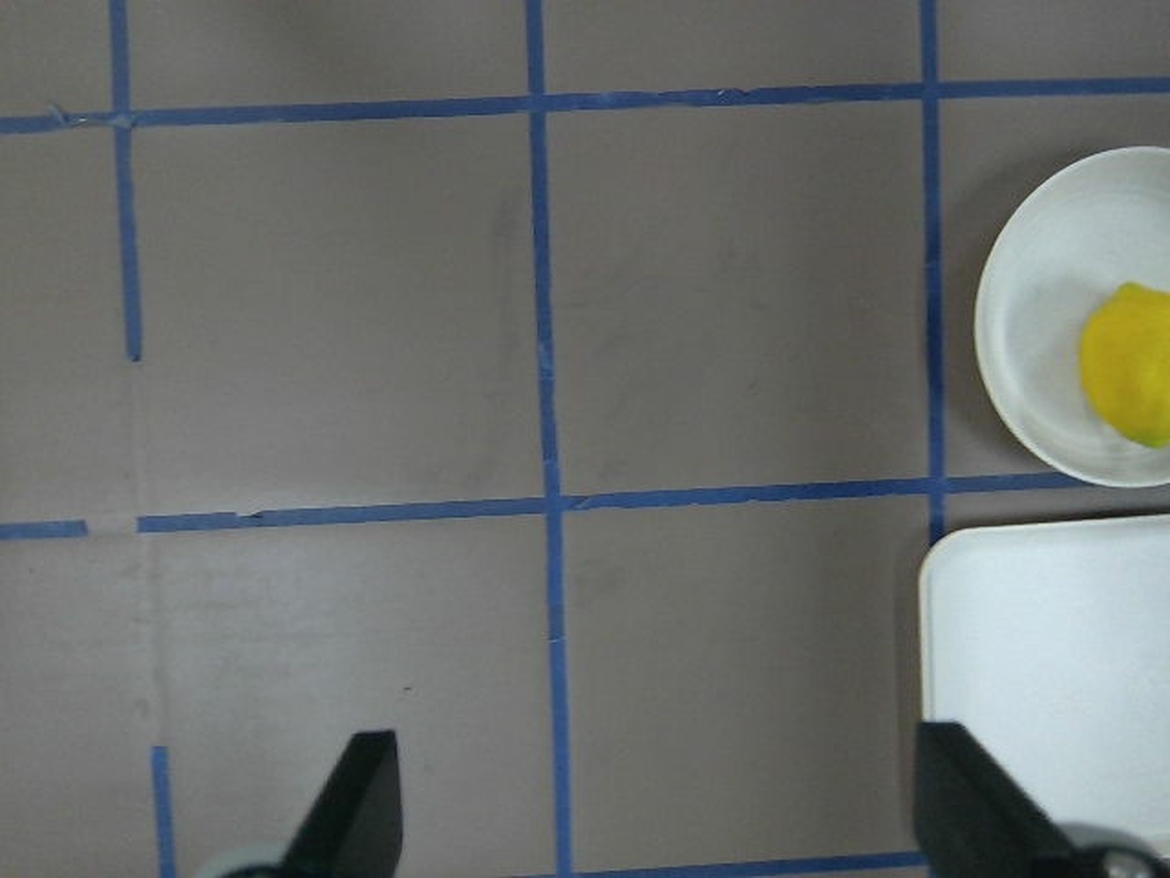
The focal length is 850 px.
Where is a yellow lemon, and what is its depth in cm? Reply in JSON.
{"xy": [1128, 364], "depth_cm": 47.5}
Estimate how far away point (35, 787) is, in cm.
52.4
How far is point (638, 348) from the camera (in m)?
0.517
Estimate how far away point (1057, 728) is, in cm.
53.8
